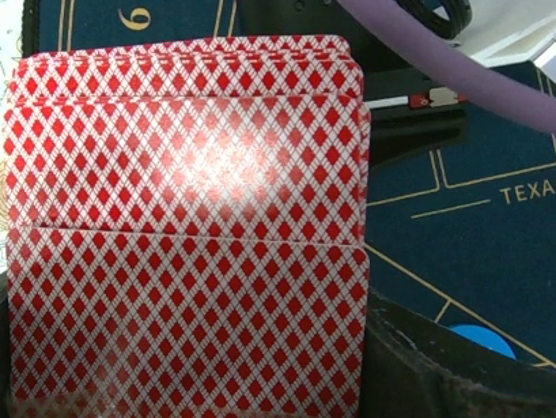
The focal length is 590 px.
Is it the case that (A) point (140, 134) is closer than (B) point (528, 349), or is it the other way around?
(A) point (140, 134)

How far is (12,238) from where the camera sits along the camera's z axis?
0.102 m

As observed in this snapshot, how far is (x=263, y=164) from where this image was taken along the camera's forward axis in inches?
4.00

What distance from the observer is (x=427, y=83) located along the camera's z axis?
209mm

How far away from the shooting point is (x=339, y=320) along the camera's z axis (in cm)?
10.3

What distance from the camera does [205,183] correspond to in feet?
0.333

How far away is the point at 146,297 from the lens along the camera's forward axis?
101 millimetres

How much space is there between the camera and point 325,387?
0.337ft

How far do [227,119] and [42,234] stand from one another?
39mm

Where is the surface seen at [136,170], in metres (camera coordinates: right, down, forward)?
(-0.025, -0.007, 0.101)

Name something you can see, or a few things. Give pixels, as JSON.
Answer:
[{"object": "blue disc", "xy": [481, 339]}]

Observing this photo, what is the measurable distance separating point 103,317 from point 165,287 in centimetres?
1.2

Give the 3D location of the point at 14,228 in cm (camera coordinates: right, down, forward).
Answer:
(-4.8, 0.4, 10.2)

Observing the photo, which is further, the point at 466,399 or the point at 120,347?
the point at 120,347

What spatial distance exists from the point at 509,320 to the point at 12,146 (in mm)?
284

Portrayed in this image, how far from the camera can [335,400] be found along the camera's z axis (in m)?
0.103
